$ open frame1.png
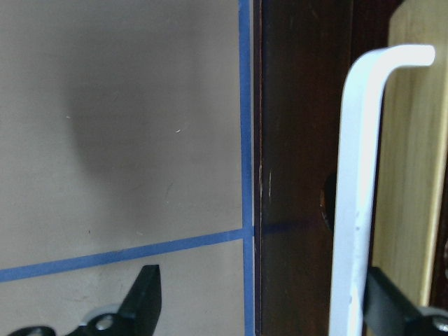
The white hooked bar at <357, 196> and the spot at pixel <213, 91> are 0.169 m apart.
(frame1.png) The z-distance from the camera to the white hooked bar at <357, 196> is 0.124 m.
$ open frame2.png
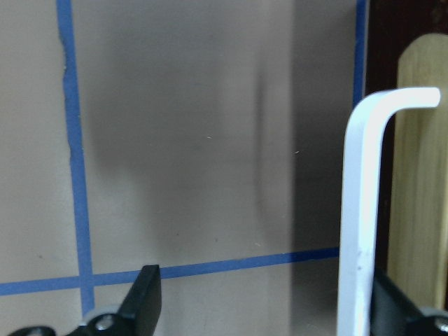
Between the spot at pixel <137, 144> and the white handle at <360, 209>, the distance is 0.174 m.
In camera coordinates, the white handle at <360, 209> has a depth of 0.134 m.
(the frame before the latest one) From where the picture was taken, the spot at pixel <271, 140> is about 0.259 m away.
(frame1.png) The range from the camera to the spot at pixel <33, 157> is 0.229 m.
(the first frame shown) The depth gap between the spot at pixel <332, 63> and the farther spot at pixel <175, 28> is 0.057 m.
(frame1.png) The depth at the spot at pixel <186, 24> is 0.248 m.
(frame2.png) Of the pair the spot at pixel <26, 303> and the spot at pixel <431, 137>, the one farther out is the spot at pixel <26, 303>.
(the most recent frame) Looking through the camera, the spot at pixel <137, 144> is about 0.251 m away.
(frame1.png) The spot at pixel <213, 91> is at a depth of 0.264 m.
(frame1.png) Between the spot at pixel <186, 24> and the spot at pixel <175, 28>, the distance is 0.009 m.
